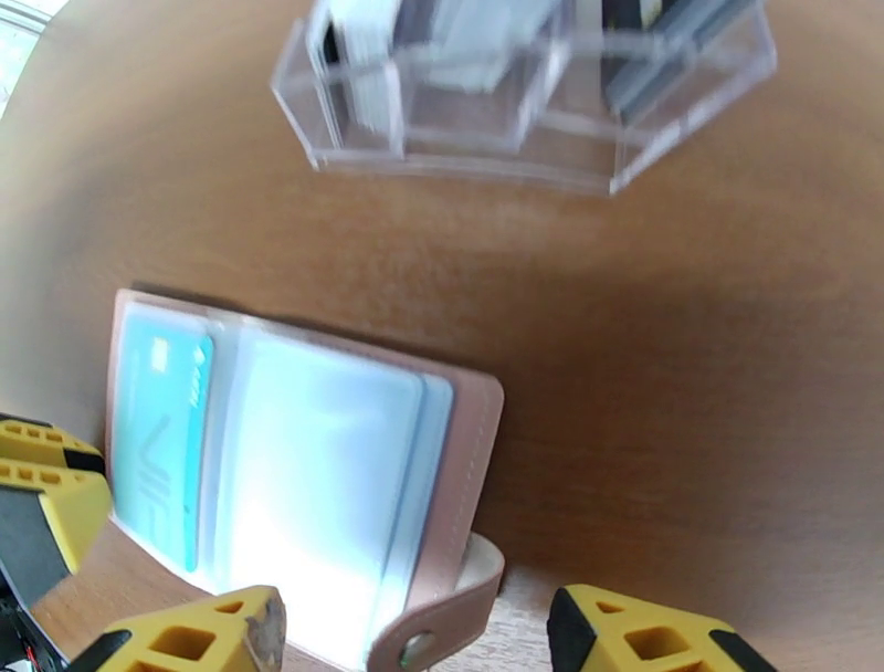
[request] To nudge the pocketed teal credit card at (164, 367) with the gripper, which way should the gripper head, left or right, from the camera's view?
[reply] left
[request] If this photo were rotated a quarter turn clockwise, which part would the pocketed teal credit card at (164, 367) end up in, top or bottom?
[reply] top
